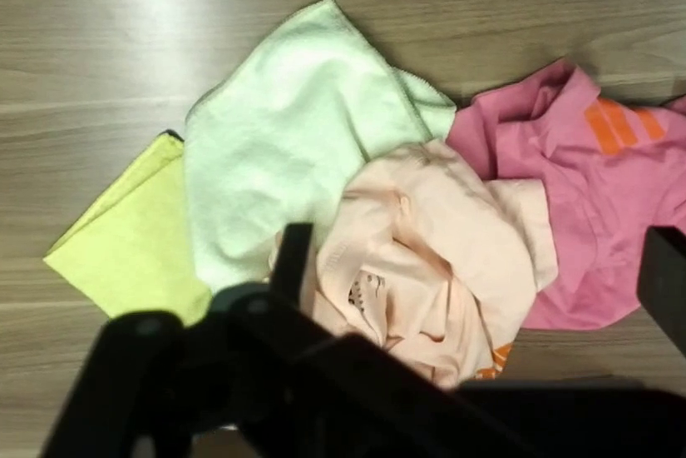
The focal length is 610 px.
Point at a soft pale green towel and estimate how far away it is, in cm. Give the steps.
Location: (315, 109)
Opposite edges: (191, 225), (386, 62)
Apparent size = √((386 − 191)² + (225 − 62)²) = 254 px
True size ≈ 18.5 cm
Depth = focal length × true size / apparent size = 610 × 18.5 / 254 = 44.4 cm
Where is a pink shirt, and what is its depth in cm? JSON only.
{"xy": [637, 167], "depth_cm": 48.1}
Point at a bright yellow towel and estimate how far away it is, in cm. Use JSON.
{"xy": [119, 255], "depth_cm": 50.1}
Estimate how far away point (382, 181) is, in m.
0.445
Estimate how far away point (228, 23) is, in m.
0.451
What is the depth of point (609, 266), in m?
0.508
